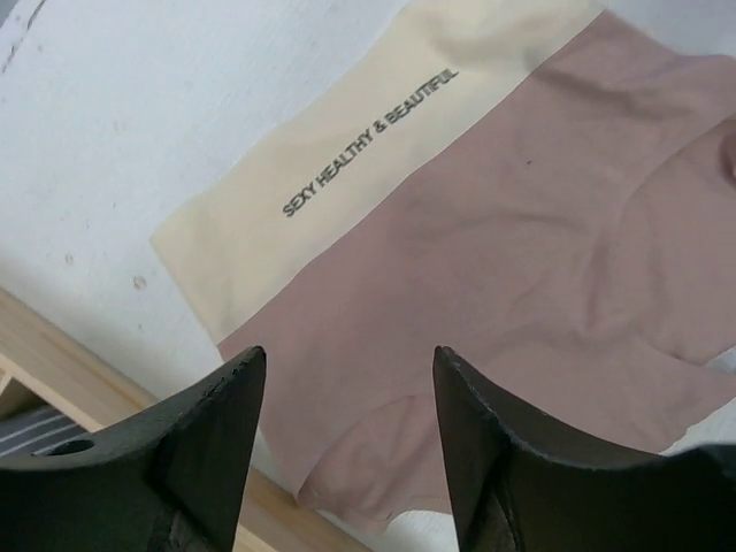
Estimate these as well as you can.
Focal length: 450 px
### Check whether the distance from the camera to point column 391, row 396 is below 11 centimeters. Return a boolean.
False

### Is point column 171, row 254 in excess of 50 centimeters from the lens? Return a boolean.
False

### Report the depth value at point column 185, row 369. Answer in cm.
Roughly 26.0 centimeters.

### From the camera, how far is point column 674, row 313? Answer in cm.
About 24.5 centimeters from the camera.

